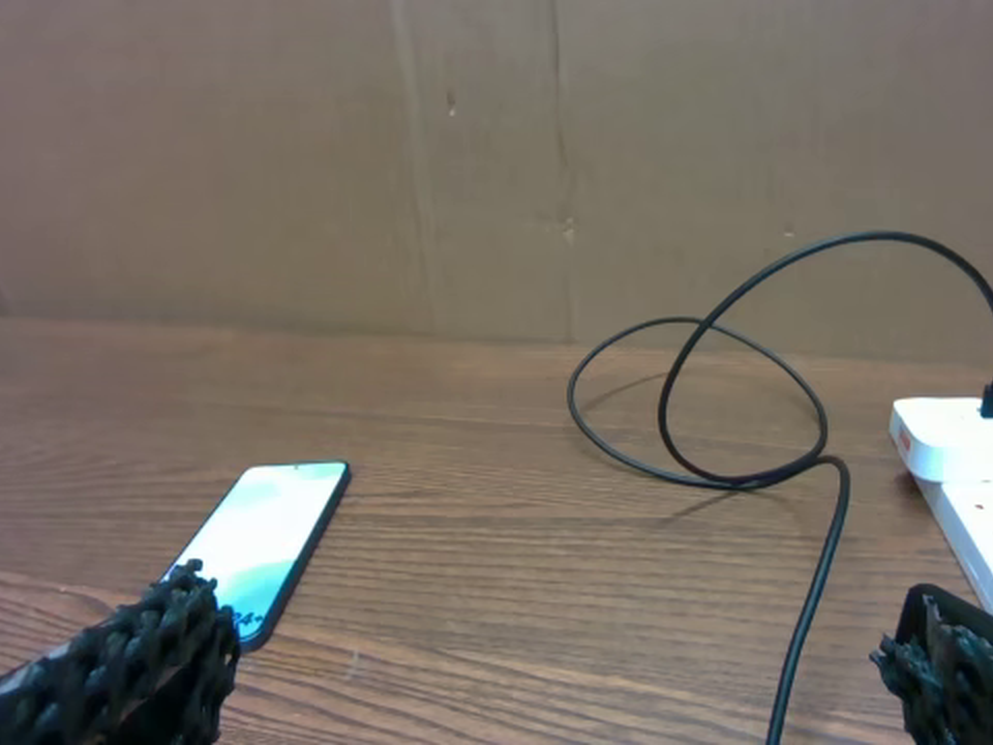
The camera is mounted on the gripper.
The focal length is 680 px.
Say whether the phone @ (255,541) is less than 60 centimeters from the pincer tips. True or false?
True.
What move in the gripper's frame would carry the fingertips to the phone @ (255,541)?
Left 18.8 centimeters, then down 18.3 centimeters, then forward 24.2 centimeters.
